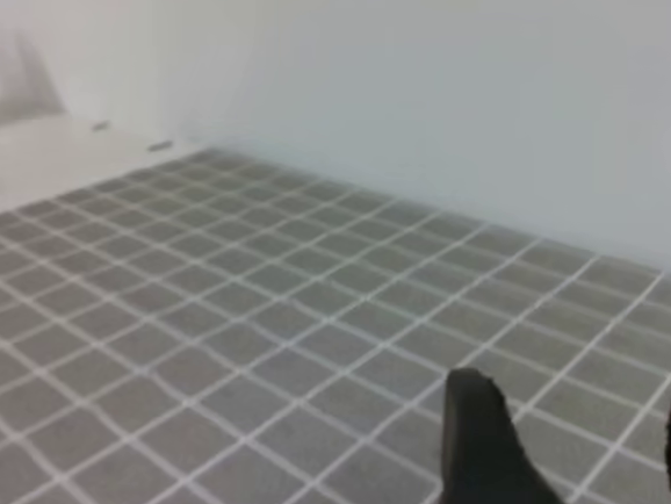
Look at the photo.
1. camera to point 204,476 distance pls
about 33.2 centimetres
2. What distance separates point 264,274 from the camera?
about 52.3 centimetres
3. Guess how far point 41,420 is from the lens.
about 37.2 centimetres
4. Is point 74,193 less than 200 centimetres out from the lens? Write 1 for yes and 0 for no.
1
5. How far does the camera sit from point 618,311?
about 46.6 centimetres
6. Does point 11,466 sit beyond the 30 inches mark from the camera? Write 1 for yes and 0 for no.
0
